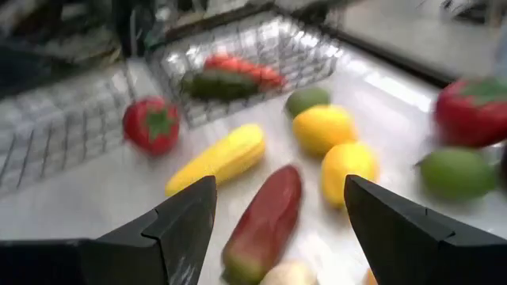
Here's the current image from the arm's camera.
<question>Give me the side offset to the long red pepper at (265, 214), measured from the fingertips. Answer in inches. Use signs: + is right.</question>
<answer>-0.1</answer>
<question>What's the distance to the long red pepper at (265, 214) from the camera position in inches?</question>
<answer>8.5</answer>
<question>Up or down in the image to point at the long red pepper at (265, 214)?</question>
<answer>down</answer>
